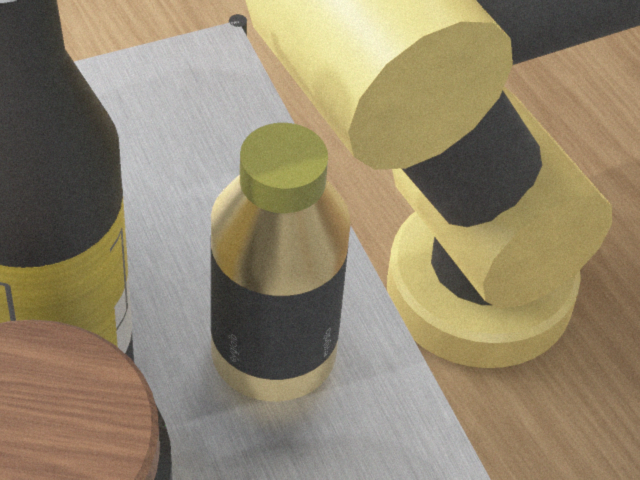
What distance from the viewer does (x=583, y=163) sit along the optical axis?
3.599ft

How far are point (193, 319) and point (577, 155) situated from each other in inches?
20.87

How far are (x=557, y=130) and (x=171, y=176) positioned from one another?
1.629ft

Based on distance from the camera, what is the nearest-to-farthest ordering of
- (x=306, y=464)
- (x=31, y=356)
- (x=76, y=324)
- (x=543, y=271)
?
(x=31, y=356) → (x=76, y=324) → (x=306, y=464) → (x=543, y=271)

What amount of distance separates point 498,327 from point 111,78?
1.130 ft

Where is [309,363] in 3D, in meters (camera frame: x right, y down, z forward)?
(-0.004, 0.047, 0.596)

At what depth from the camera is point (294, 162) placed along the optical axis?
53.4cm

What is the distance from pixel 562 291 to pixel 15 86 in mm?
581

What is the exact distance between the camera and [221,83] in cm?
71.5

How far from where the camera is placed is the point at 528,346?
971mm

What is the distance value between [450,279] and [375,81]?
282mm

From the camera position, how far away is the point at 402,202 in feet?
3.50

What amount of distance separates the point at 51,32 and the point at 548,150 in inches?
19.95

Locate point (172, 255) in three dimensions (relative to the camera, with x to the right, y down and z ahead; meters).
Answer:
(-0.061, 0.006, 0.652)

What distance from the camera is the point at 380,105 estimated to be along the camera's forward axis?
0.72 metres

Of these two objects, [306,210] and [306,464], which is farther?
[306,464]

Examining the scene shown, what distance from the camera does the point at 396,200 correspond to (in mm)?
1067

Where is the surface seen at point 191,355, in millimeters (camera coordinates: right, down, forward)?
(-51, 45, 622)

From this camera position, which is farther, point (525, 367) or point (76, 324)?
point (525, 367)

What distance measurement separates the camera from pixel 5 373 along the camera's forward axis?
46.5cm

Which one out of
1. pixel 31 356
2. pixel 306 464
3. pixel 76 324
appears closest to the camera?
pixel 31 356

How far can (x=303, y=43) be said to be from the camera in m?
0.74

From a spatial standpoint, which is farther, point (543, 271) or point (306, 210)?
point (543, 271)
